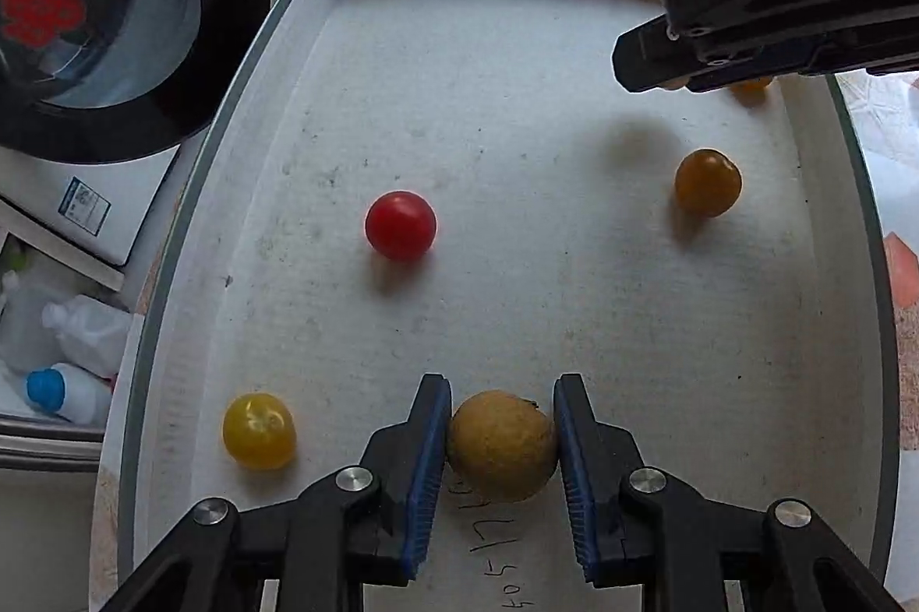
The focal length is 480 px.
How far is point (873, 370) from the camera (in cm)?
10.9
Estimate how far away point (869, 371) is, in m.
0.11
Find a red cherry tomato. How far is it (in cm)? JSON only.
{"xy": [401, 226], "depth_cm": 13.2}
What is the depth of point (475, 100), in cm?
16.7
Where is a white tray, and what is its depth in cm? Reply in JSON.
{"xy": [538, 83], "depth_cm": 17.0}
